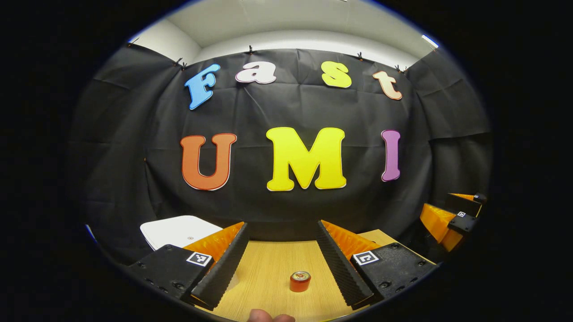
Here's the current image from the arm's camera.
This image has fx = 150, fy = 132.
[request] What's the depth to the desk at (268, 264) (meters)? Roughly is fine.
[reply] 0.45
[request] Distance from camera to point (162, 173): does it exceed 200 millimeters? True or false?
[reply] True
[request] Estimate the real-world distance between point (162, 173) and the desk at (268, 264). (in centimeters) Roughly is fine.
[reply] 71
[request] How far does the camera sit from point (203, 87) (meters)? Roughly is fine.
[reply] 0.62
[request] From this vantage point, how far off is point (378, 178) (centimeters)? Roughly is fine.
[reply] 57
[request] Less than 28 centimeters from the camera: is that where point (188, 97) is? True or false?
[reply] False
